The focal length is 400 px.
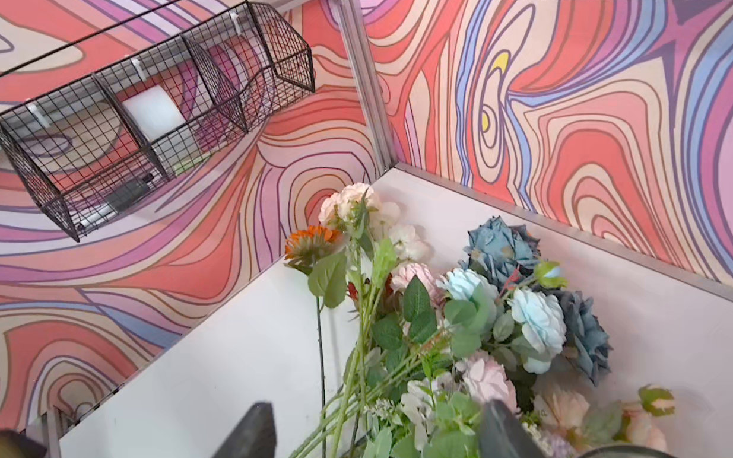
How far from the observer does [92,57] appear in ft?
1.735

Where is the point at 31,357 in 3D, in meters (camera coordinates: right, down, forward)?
(-0.498, 0.176, 0.621)

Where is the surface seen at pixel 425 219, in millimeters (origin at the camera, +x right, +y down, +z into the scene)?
(108, -18, 731)

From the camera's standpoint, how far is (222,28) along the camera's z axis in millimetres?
590

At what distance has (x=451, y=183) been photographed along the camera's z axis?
0.805 m

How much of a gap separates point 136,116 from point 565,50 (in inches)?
21.40

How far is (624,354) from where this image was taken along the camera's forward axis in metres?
0.464

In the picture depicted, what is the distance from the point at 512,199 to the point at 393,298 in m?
0.313

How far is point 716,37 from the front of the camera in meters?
0.379

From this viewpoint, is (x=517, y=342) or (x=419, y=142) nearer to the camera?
(x=517, y=342)

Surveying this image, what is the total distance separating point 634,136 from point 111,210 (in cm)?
66.1

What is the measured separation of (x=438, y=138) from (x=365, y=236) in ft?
0.934

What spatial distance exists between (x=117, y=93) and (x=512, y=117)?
579mm

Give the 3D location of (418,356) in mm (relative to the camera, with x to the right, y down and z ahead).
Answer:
(58, 129, 450)

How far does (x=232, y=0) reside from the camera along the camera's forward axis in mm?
610

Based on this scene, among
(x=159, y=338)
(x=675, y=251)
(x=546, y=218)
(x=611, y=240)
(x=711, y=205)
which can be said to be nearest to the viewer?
(x=711, y=205)

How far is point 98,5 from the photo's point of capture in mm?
513

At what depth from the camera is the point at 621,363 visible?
0.458 metres

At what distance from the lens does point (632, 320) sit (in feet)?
1.606

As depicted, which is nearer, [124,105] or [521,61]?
[124,105]

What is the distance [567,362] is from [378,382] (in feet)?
0.688

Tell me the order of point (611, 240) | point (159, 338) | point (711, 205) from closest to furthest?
point (711, 205)
point (611, 240)
point (159, 338)

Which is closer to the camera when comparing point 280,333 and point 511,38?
point 511,38
